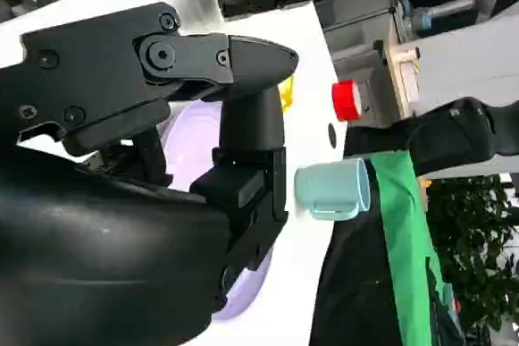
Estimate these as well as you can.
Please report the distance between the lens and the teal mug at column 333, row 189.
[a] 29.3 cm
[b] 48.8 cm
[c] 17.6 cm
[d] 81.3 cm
b

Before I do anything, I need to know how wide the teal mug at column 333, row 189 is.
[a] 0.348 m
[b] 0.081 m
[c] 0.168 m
b

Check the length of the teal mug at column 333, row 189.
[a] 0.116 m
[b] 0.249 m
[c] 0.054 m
a

